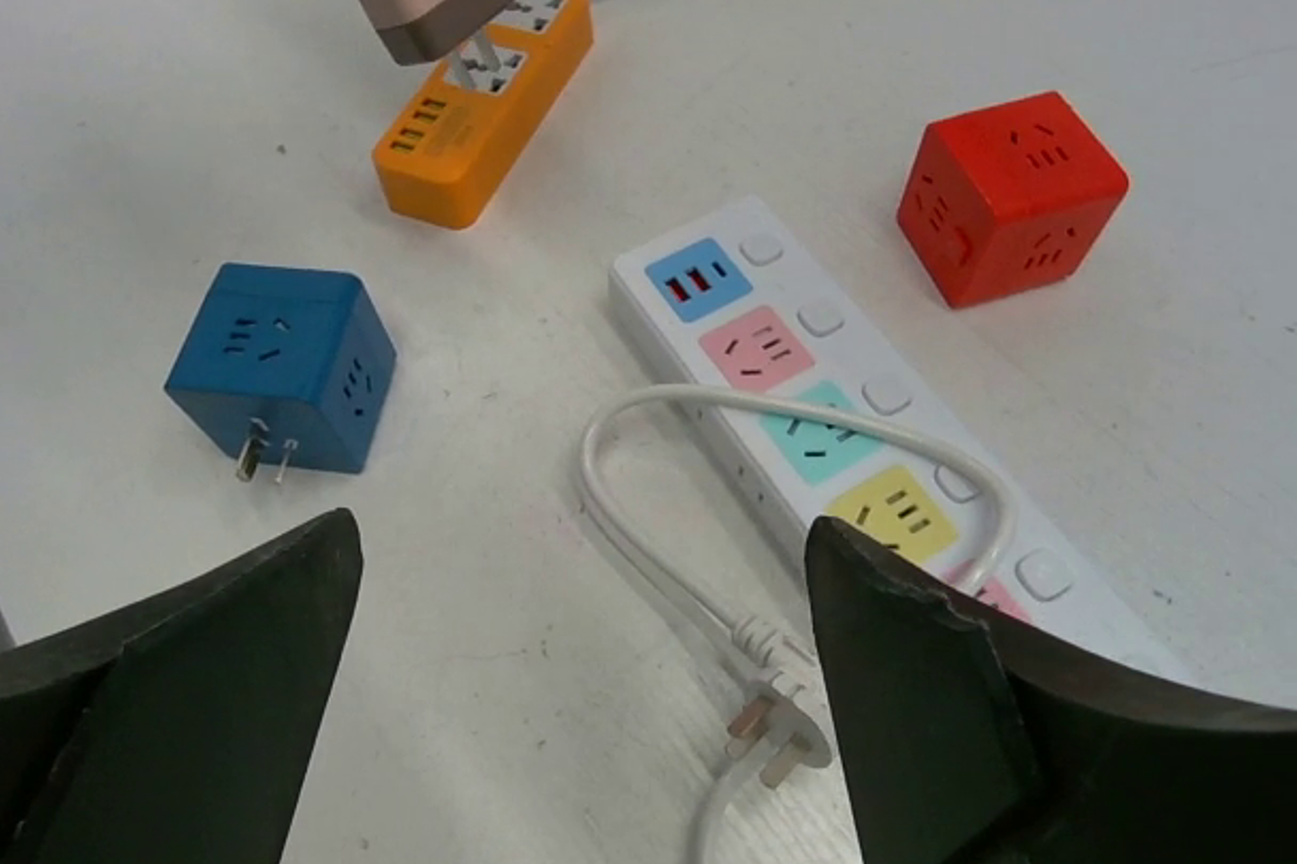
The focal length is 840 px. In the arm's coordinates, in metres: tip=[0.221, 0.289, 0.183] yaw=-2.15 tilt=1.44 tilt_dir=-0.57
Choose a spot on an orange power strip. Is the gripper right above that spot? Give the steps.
Orange power strip: pixel (483, 99)
Going straight down, the gripper lands at: (624, 740)
Offset right in the image ≈ -0.067 m
Offset up in the image ≈ 0.291 m
Image right, in the arm's axes = (cos(yaw), sin(yaw)) = (cos(-2.15), sin(-2.15)) = (-0.547, -0.837)
Image up, in the arm's axes = (-sin(yaw), cos(yaw)) = (0.837, -0.547)
Move = offset right × image right + offset up × image up = -0.067 × (-0.547, -0.837) + 0.291 × (0.837, -0.547) = (0.280, -0.103) m
Goal = tip + move = (0.221, 0.289) + (0.280, -0.103) = (0.501, 0.186) m
Distance to move = √(0.280² + (-0.103)²) = 0.298 m
Lined up (within 0.02 m)? 0.298 ≥ 0.02, so no
